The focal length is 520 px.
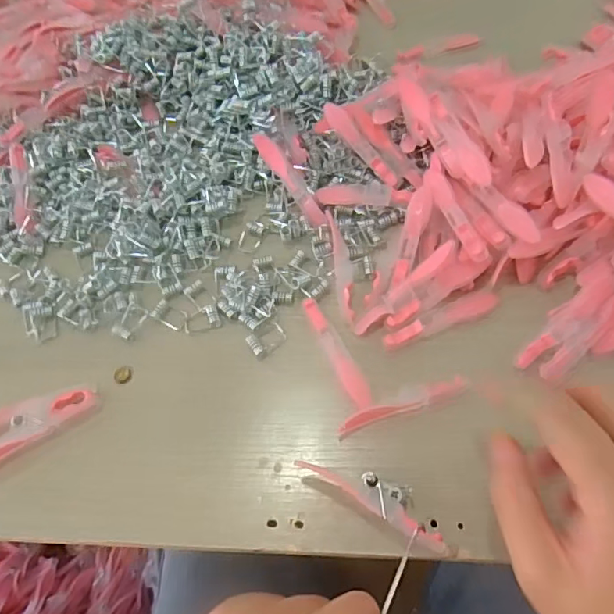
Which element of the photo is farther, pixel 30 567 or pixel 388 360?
pixel 30 567

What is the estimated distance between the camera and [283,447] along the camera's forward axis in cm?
29.3

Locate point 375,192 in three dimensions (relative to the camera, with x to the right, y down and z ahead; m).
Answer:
(0.047, -0.079, 0.362)

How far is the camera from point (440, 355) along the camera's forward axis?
31.2cm

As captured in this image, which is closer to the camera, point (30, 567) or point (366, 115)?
point (366, 115)

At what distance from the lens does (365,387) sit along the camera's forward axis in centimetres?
30.3

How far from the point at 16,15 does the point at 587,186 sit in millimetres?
529

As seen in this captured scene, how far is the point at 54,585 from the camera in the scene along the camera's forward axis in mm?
627

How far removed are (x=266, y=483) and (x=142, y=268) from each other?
0.169 meters

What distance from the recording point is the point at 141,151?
15.79 inches

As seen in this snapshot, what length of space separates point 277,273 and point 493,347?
142 mm

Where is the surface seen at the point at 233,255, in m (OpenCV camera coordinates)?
(-0.050, -0.035, 0.357)

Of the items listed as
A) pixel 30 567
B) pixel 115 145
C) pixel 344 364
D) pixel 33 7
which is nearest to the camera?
pixel 344 364

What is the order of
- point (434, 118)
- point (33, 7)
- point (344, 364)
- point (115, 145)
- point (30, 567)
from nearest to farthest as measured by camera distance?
point (344, 364) < point (434, 118) < point (115, 145) < point (33, 7) < point (30, 567)

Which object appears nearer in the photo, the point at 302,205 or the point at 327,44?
the point at 302,205

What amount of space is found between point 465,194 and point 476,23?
22.3 centimetres

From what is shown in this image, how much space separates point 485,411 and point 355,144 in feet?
0.668

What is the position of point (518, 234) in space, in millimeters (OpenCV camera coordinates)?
(129, -44, 319)

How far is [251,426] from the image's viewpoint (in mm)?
302

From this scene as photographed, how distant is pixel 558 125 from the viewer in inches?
13.13

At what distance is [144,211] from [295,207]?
0.345 ft

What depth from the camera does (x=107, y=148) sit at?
408 mm

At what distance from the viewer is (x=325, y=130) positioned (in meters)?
0.379
